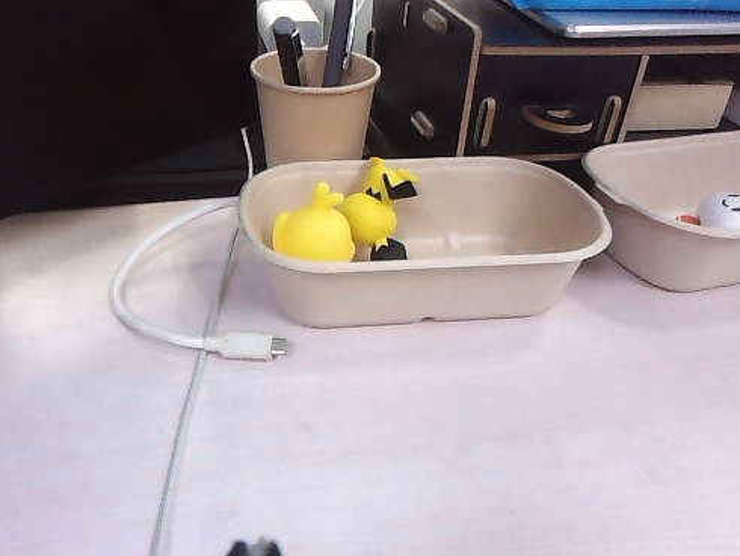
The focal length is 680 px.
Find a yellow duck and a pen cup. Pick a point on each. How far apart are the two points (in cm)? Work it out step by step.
Yellow duck: at (314, 231), depth ≈ 33.0 cm
Pen cup: at (310, 123), depth ≈ 37.7 cm
Gap in the image plane ≈ 6.4 cm
Depth gap = 37.7 - 33.0 = 4.7 cm
Total distance = √(gap in the image plane² + depth gap²) = √(6.4² + 4.7²) = 7.9 cm
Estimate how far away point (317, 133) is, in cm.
38.2
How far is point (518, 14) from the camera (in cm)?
41.5
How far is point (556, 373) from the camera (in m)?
0.321
